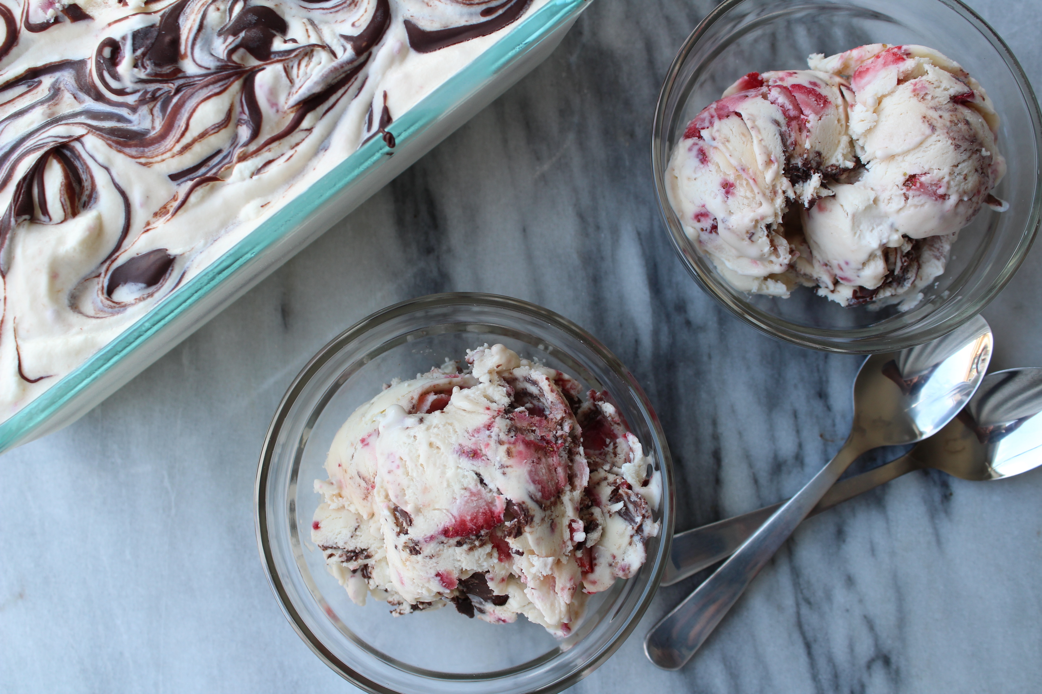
Q: Say whether the silver teaspoon near (878, 423) is located less than 10 centimeters from the camera that shot this. True or false?
A: false
Q: which is deeper the scoop of ice cream near (487, 494) or the spoon handle near (746, 525)
Answer in a sentence.
A: The spoon handle sits farther back.
Q: Find the distance between the spoon handle near (746, 525) and the chocolate chunk near (141, 270). Report lengths in cm. Answer in a sentence.
A: The distance is about 19.1 centimeters.
Q: Going by depth from the camera, is the point at (539, 104) the nearer one relative to the chocolate chunk near (141, 270)? True or false?
A: false
Q: Can you see whether the point at (805, 167) or the point at (714, 574) is farther from the camera? Answer in a sentence.
A: The point at (714, 574) is the farther one.
Q: what is distance of the point at (823, 476) to the camera
Report lengths in cm. Answer in a sentence.
A: It's 24.1 centimeters away.
Q: What's the length of the vector from the silver teaspoon near (878, 423) to the scoop of ice cream near (487, 494), in cm? Tell me briefly.
A: 13.1 centimeters
